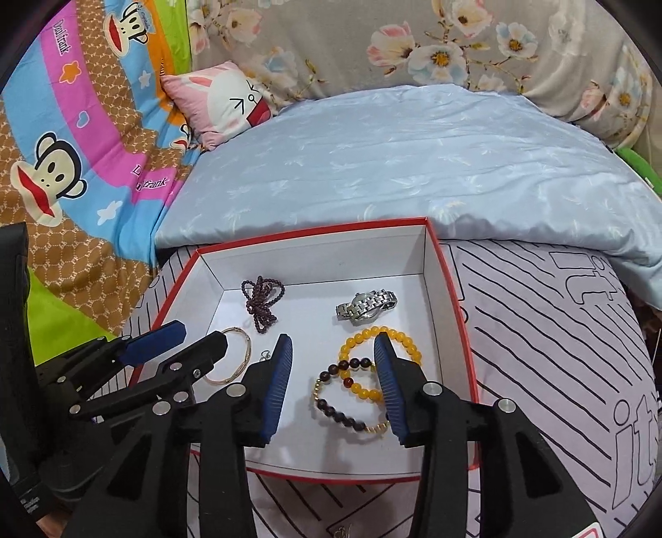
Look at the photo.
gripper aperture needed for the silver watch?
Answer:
2.3 centimetres.
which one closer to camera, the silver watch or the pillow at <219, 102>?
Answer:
The silver watch.
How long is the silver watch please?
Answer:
5.2 centimetres.
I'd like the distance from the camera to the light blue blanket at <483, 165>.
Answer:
30.3 centimetres.
